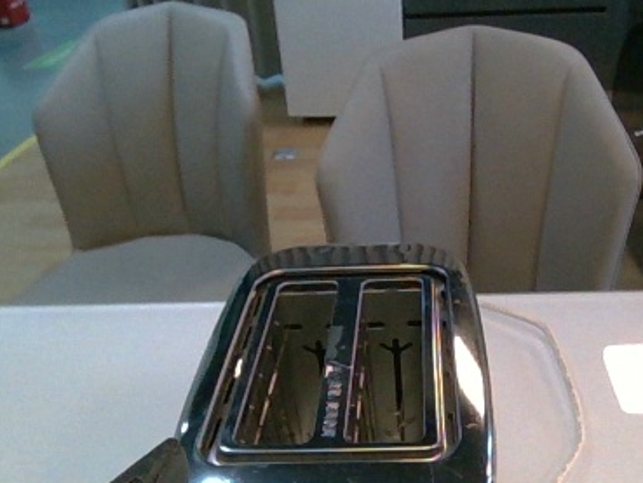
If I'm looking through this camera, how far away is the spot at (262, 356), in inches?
15.6 in

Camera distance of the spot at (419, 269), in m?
0.446 m

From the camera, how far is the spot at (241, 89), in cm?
140.1 cm

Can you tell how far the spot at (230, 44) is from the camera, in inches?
55.2 in

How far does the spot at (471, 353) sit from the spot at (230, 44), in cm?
114.7 cm

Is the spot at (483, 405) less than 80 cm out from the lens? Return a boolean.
true

